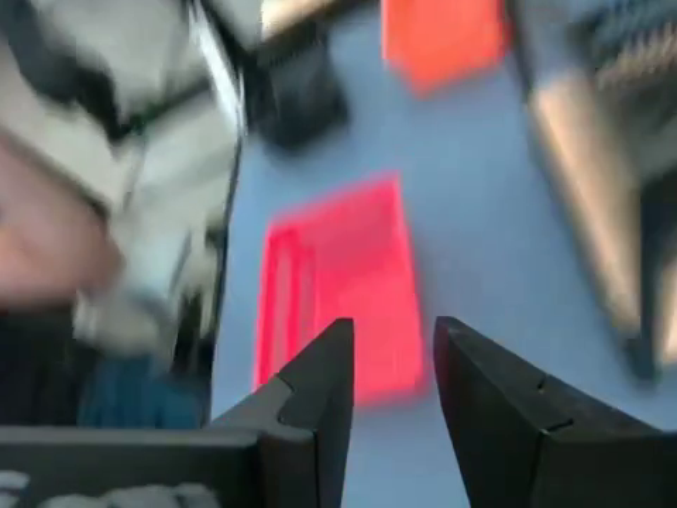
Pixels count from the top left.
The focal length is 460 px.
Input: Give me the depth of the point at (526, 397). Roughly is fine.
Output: 7 cm
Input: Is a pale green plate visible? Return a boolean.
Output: false
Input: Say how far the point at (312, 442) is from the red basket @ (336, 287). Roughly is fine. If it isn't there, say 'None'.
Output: 31 cm
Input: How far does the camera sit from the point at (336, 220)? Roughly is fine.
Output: 35 cm
